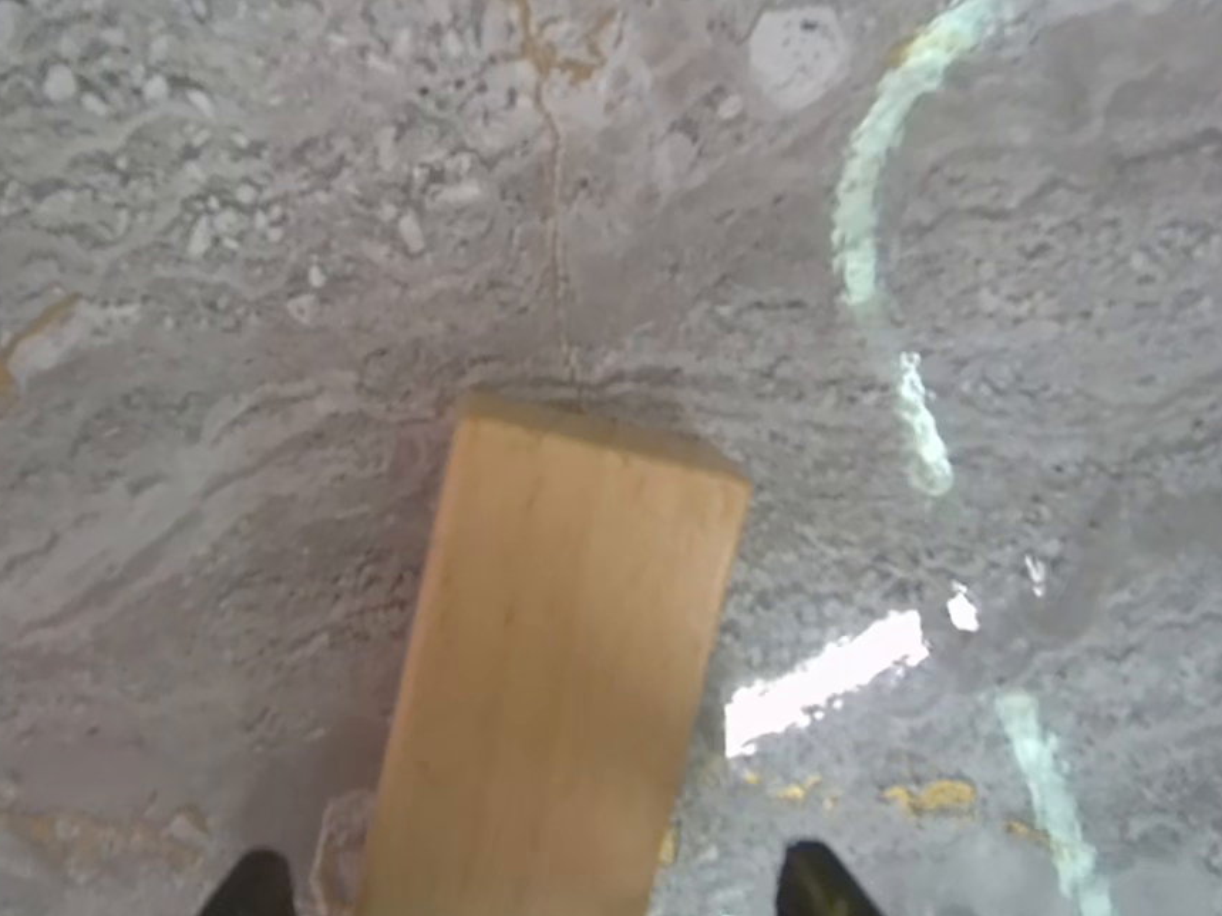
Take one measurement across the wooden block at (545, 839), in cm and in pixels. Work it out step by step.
Real size ≈ 2.9 cm
Edge pixels: (377, 800), (656, 865)
Apparent size = √((656 − 377)² + (865 − 800)²) = 286 px
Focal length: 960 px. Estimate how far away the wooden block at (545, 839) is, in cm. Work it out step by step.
Distance from the camera = focal length × real size ÷ apparent size = 960 × 2.9 ÷ 286 = 9.7 cm
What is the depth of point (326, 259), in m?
0.101
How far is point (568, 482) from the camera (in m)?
0.092
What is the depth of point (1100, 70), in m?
0.104
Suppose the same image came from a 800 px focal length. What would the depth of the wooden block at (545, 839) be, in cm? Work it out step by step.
Distance from the camera = focal length × real size ÷ apparent size = 800 × 2.9 ÷ 286 = 8.1 cm
